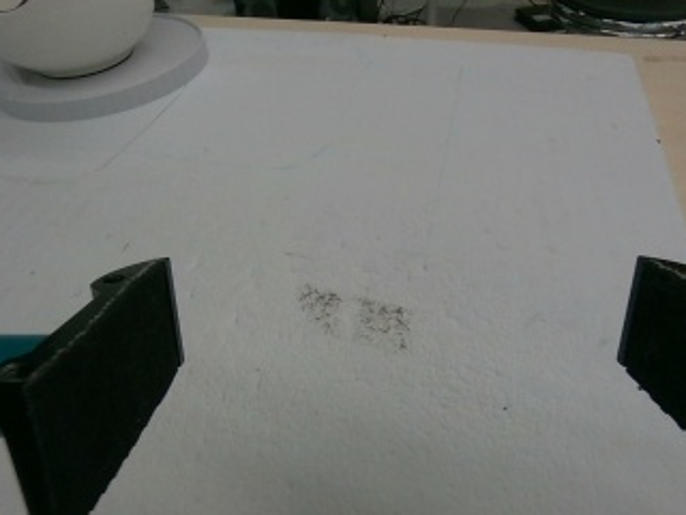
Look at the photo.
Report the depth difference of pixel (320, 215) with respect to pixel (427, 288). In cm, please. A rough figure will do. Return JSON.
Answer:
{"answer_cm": 4}
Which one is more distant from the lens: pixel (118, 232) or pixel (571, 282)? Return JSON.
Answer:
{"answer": "pixel (118, 232)"}
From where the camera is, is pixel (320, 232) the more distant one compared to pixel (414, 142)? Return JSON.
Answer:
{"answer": false}
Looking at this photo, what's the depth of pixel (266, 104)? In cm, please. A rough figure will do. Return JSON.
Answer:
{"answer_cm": 33}
